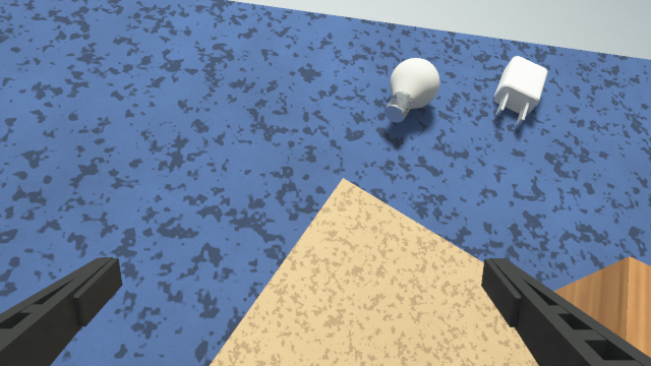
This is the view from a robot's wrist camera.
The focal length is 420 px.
Give me the range from the camera to the charger seen at [520, 87]. Report lengths in inches. Format: JSON -> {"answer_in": 9.6}
Give me the range from the camera to the cube seen at [617, 300]. Report lengths in inches. Format: JSON -> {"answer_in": 6.0}
Give me the range from the camera to point [6, 283]. Report lengths in inches. Format: JSON -> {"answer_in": 6.4}
Give me the range from the camera to the bulb seen at [411, 87]. Report lengths in inches. Format: JSON -> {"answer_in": 8.7}
